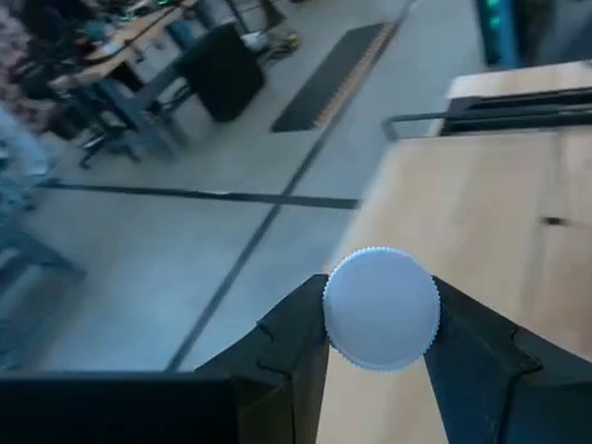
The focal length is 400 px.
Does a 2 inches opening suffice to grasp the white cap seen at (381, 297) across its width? yes
